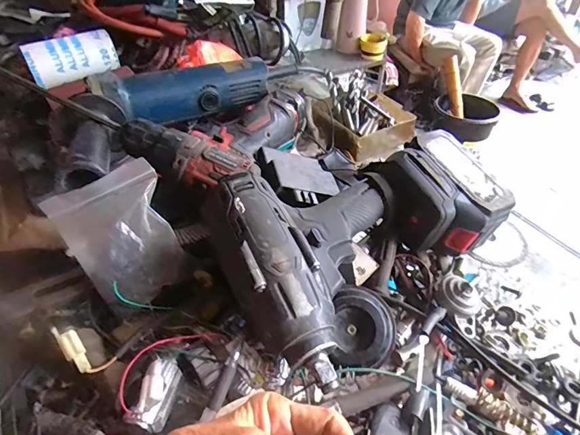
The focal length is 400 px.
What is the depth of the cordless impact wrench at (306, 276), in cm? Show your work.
Opposite edges: (248, 326), (451, 135)
Physical span parallel to the image plane ≈ 24.5 cm
Apparent span = sqrt((451 - 248)^2 + (326 - 135)^2) = 279 px
Depth = focal length * physical span / apparent span = 400 * 24.5 / 279 = 35.1 cm
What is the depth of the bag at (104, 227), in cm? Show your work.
Opposite edges: (91, 182), (151, 302)
Physical span parallel to the image plane ≈ 11.3 cm
Apparent span = sqrt((151 - 91)^2 + (302 - 182)^2) = 134 px
Depth = focal length * physical span / apparent span = 400 * 11.3 / 134 = 33.7 cm
